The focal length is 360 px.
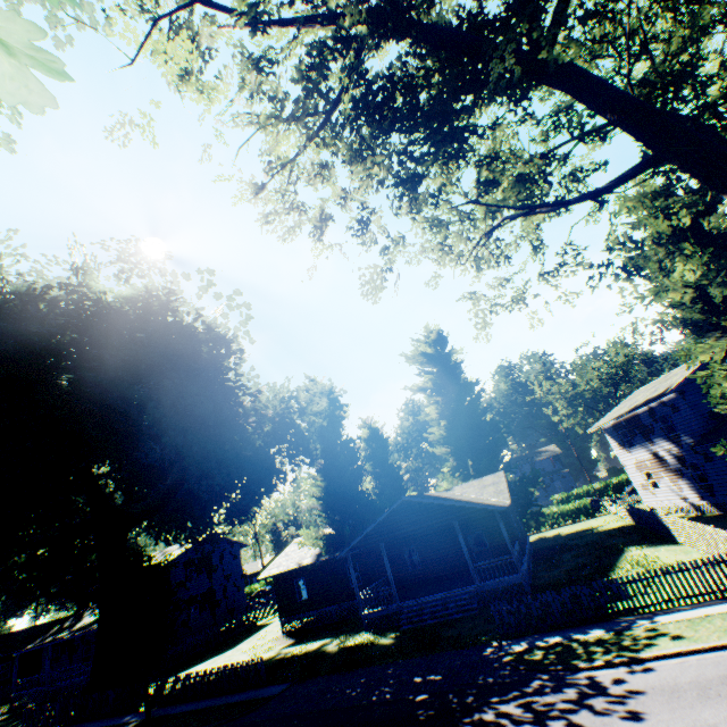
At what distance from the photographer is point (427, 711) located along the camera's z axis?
440 inches

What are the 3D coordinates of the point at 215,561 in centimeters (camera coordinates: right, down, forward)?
(-1709, 2285, 4191)

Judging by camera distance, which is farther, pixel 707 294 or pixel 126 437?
pixel 126 437

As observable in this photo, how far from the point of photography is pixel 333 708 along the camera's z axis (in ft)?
44.0

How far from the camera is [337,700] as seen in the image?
547 inches

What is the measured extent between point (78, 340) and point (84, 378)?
8.14ft

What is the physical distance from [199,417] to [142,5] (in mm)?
20395

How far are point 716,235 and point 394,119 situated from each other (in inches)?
609

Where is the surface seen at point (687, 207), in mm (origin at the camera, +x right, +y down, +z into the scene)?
(5649, -2721, 6332)

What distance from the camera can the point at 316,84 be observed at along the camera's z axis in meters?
5.27

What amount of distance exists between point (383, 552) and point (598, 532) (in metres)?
20.2

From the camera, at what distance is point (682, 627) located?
1127 centimetres

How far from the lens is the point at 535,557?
1126 inches

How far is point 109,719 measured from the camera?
67.3 ft

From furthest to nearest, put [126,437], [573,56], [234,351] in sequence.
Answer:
[234,351], [126,437], [573,56]

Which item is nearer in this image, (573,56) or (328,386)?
(573,56)

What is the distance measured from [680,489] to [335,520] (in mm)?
26497

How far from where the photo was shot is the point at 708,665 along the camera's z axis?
9320mm

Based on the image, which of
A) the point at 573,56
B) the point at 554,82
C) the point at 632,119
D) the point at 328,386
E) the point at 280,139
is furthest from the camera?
the point at 328,386

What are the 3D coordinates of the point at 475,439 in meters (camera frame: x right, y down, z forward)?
(11.79, 7.96, 38.31)

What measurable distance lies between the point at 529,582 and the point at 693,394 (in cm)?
1672

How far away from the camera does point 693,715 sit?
7.82m

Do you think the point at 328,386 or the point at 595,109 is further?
the point at 328,386
